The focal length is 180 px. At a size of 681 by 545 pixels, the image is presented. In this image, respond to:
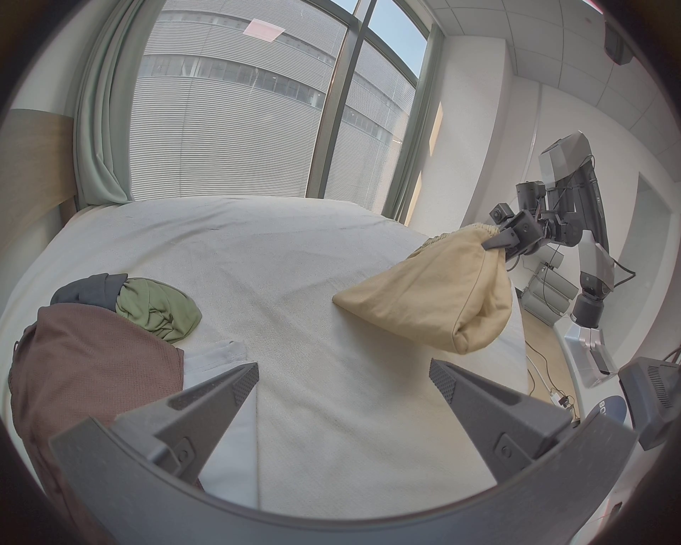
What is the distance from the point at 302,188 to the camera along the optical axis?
144.7cm

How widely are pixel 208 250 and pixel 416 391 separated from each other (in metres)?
0.501

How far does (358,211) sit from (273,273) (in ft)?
3.389

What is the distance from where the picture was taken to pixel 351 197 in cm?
174.2

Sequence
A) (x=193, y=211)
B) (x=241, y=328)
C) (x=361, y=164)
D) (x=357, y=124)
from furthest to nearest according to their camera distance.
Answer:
(x=361, y=164)
(x=357, y=124)
(x=193, y=211)
(x=241, y=328)

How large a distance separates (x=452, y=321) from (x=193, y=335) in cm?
31.2

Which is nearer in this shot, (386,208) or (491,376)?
(491,376)

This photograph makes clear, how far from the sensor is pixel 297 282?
0.365m

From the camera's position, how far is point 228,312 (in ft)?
0.839

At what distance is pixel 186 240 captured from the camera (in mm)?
389

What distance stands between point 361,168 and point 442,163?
92.0 centimetres

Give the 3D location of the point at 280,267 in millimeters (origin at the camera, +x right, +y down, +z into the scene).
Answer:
(-134, -13, 397)

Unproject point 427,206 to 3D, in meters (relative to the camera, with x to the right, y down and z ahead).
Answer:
(1.000, -0.760, 1.906)

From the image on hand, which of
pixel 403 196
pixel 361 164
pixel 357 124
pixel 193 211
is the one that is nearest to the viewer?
pixel 193 211

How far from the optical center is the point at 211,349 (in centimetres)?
19.2

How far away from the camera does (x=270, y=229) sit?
583 millimetres

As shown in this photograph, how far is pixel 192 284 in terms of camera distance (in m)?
0.275

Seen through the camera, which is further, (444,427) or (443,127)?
(443,127)

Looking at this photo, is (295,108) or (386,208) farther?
(386,208)

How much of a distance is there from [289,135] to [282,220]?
91.0cm

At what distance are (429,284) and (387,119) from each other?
2.030m

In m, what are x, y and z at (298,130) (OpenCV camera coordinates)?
(-0.311, -1.064, 1.138)

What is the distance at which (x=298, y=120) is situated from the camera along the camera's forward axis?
1.096 meters
